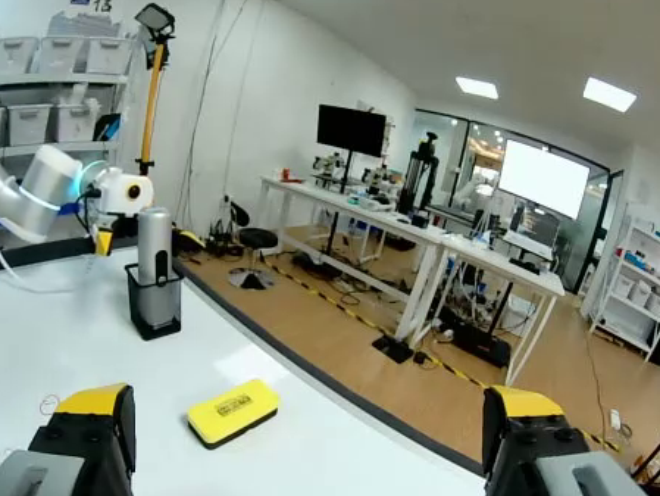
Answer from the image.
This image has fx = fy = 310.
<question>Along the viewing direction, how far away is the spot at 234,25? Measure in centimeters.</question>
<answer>223.8 centimeters or so.</answer>
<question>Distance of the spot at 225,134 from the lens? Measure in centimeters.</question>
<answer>Looks like 266.5 centimeters.</answer>
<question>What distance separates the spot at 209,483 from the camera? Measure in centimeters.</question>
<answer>Estimated at 22.6 centimeters.</answer>
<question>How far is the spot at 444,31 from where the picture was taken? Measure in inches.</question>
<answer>It's roughly 99.4 inches from the lens.</answer>
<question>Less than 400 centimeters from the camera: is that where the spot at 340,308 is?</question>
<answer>yes</answer>
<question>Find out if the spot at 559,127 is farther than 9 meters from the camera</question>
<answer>no</answer>
